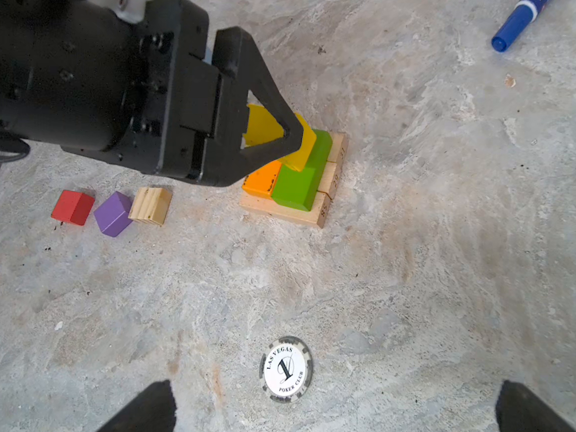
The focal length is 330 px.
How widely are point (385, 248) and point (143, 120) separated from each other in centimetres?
17.4

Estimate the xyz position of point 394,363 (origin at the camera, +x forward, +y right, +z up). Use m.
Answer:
(0.215, 0.072, -0.092)

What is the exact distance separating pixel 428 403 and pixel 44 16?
253 mm

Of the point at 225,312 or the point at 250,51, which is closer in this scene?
the point at 250,51

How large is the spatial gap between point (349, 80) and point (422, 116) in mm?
80

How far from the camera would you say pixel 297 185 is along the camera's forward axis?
10.11 inches

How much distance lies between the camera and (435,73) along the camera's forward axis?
272 mm

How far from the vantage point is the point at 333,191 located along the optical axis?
268 millimetres

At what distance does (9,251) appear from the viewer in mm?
413

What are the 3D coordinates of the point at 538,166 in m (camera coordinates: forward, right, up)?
(0.215, 0.180, 0.033)

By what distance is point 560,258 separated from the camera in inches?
7.60

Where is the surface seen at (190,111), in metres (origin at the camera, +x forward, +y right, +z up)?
(0.141, -0.038, 0.040)

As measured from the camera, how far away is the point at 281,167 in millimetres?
267

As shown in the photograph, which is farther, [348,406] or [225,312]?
[225,312]

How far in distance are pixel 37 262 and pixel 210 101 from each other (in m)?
0.342

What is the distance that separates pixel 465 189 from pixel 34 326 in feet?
1.343

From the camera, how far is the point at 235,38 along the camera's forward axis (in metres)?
0.154

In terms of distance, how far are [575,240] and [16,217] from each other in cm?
54.7

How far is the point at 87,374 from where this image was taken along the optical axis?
31.4cm

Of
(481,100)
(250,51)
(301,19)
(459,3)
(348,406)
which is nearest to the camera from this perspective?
(250,51)

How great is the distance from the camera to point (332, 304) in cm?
24.5

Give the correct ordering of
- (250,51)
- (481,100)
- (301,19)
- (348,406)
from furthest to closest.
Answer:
(301,19) → (481,100) → (348,406) → (250,51)

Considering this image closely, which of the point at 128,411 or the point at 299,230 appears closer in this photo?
the point at 128,411
